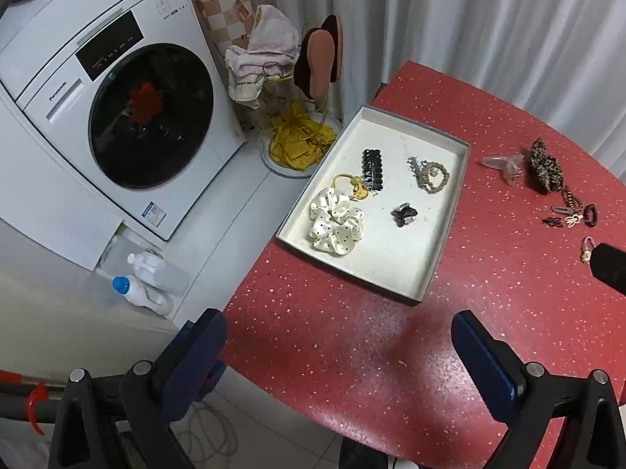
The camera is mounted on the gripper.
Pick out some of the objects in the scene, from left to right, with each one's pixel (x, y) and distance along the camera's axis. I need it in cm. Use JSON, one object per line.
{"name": "white plastic bottle", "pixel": [134, 290], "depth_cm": 71.2}
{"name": "white plastic bottle", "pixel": [150, 268], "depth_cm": 74.3}
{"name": "brown slipper", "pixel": [313, 68], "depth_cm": 65.0}
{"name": "brown slipper", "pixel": [332, 24], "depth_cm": 63.9}
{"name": "yellow hair tie", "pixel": [360, 192], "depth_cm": 40.0}
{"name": "white shallow tray", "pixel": [403, 261], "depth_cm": 36.4}

